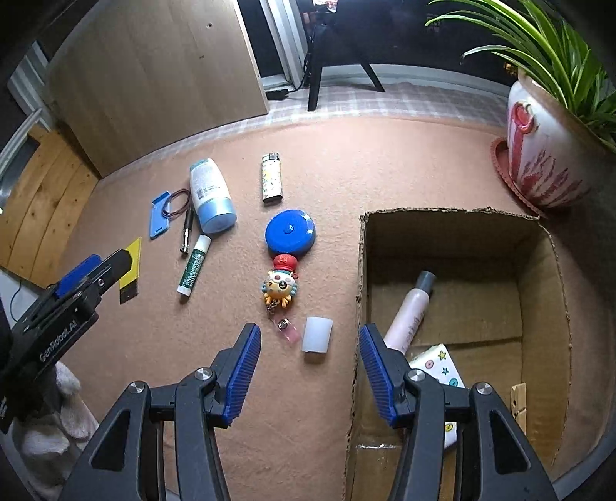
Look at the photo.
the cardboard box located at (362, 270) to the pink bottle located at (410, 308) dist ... 56 mm
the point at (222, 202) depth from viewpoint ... 248 mm
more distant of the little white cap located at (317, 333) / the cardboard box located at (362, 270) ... the little white cap
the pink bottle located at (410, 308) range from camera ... 163 mm
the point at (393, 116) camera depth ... 293 mm
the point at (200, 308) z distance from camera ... 229 mm
